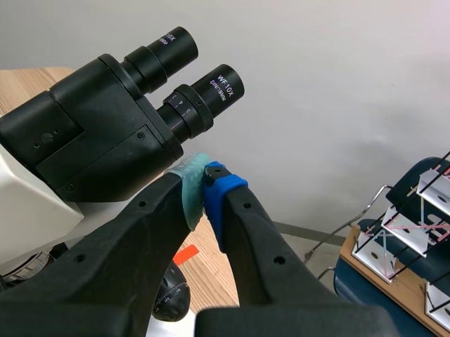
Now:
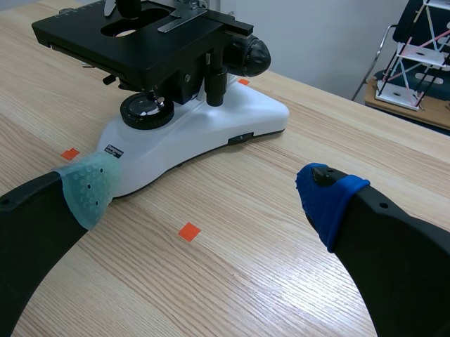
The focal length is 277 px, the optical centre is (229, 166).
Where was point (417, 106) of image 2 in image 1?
[391, 279]
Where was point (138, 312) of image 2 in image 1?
out of view
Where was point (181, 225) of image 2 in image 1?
out of view
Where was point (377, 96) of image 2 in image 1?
[354, 253]
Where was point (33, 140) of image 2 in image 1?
out of view
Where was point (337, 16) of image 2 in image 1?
[340, 153]
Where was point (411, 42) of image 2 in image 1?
[402, 213]
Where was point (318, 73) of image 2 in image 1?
[310, 194]
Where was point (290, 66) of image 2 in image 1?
[283, 179]
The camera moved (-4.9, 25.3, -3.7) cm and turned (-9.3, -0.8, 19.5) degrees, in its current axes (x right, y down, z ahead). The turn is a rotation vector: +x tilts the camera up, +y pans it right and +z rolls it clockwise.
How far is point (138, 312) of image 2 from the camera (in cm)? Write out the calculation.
Match in image 1: out of view, so can't triangulate
Depth ≈ 26.4 cm
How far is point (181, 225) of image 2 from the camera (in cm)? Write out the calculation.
Match in image 1: out of view, so can't triangulate
Depth ≈ 33.0 cm
